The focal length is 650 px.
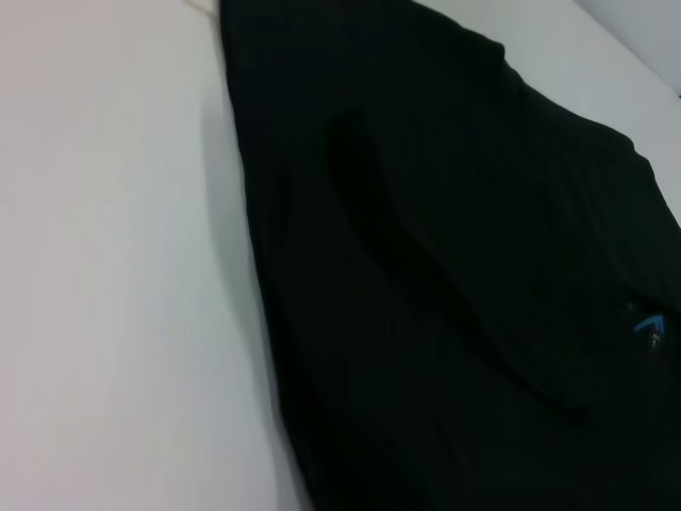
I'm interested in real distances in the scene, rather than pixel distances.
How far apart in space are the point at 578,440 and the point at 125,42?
0.881ft

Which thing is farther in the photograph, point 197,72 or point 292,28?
point 292,28

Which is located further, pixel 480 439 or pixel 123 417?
pixel 480 439

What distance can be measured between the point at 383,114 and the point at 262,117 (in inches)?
3.94

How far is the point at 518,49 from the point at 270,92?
1.335 ft

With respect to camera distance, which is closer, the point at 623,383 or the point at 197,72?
the point at 197,72

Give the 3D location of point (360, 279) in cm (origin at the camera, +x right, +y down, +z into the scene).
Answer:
(1.2, 0.9, 27.5)

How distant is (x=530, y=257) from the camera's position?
389 millimetres

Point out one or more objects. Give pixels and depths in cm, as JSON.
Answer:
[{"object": "label", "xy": [648, 325], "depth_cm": 44.1}]

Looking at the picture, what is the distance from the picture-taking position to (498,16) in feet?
2.15

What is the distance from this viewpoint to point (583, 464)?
0.30 m

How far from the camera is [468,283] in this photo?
32.2 centimetres

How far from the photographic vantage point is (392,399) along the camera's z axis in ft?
0.80

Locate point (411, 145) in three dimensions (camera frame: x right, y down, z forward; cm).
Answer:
(4.5, -6.6, 37.3)

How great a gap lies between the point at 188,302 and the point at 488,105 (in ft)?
1.13

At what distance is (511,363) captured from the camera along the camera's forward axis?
12.04 inches

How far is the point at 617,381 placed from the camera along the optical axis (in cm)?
36.9

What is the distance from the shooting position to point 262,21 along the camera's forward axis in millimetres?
339
